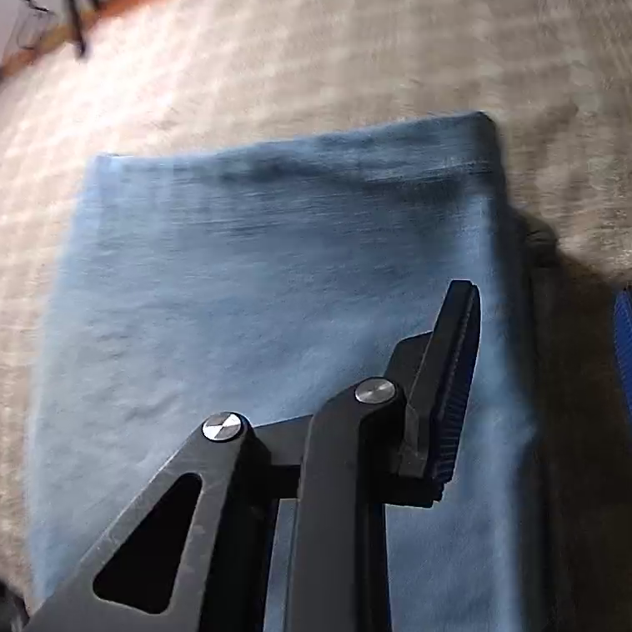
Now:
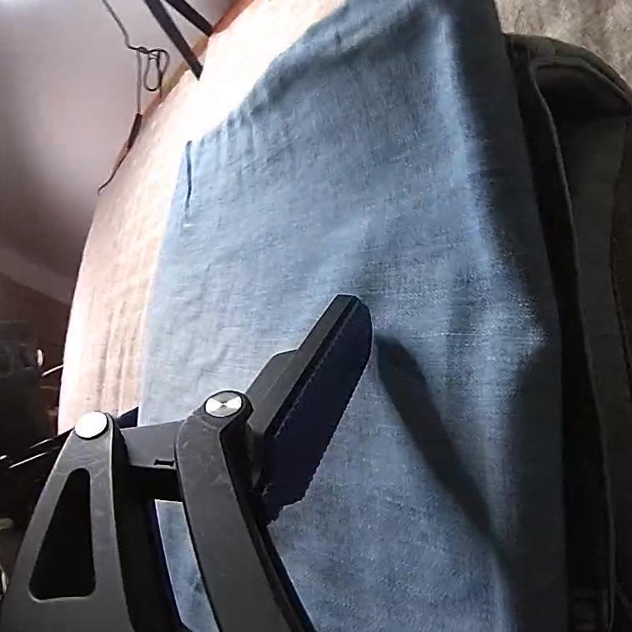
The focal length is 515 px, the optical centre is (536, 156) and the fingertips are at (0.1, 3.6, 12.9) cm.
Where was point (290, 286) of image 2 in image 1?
[264, 361]
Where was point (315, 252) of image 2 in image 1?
[297, 337]
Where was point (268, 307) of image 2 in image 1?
[232, 373]
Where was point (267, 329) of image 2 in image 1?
[233, 394]
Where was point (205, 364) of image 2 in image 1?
[138, 407]
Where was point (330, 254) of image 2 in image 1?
[319, 343]
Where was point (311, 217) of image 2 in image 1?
[289, 302]
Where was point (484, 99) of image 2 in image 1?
[505, 266]
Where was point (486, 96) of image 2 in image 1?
[506, 263]
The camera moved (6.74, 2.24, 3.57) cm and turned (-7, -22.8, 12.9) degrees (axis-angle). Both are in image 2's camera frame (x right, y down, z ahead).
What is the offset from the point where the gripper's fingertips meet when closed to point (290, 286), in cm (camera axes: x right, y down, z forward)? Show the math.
Match in image 1: (264, 361)
Lens distortion: large, but it mostly cancels out here
Corrected for the turn = (264, 361) rotated by (7, 22.8, -12.9) degrees = (532, 301)
Parallax in x = 532 - 290 = 242 px
Pixels from centre = 532 - 536 = -4 px
Depth = (focal length * move right - pixels from centre * move ahead) / parallax = (515 * 6.74 - (-4) * 3.57) / 242 = (3471.1 - (-14.28)) / 242 = 3485.38 / 242 = 14.4 cm
Right of the camera ~ -7.7 cm
Down from the camera ~ 4.1 cm
Offset = (right, down, depth) - fingertips = (-7.7, 4.1, 14.4) - (0.1, 3.6, 12.9) = (-7.8, 0.5, 1.5) cm
Between the fingers? no
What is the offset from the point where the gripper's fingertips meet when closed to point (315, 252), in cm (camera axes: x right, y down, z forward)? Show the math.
Match in image 1: (297, 337)
Lens distortion: large, but it mostly cancels out here
Corrected for the turn = (297, 337) rotated by (7, 22.8, -12.9) degrees = (553, 279)
Parallax in x = 553 - 315 = 238 px
Pixels from centre = 553 - 536 = 17 px
Depth = (focal length * move right - pixels from centre * move ahead) / parallax = (515 * 6.74 - 17 * 3.57) / 238 = (3471.1 - 60.69) / 238 = 3410.41 / 238 = 14.3 cm
Right of the camera ~ -6.7 cm
Down from the camera ~ 2.9 cm
Offset = (right, down, depth) - fingertips = (-6.7, 2.9, 14.3) - (0.1, 3.6, 12.9) = (-6.8, -0.7, 1.4) cm
Between the fingers? no
